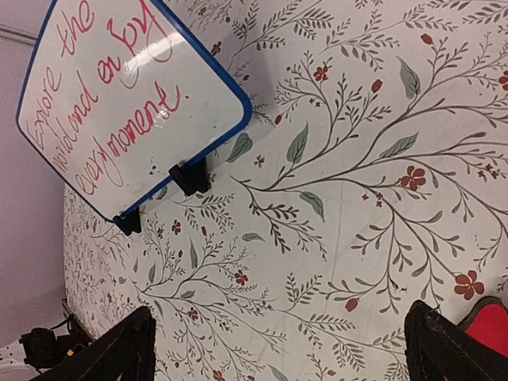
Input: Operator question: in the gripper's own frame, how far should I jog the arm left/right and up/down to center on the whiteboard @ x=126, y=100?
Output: 5.3 inches left, 1.9 inches up
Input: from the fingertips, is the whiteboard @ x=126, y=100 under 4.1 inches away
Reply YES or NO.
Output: NO
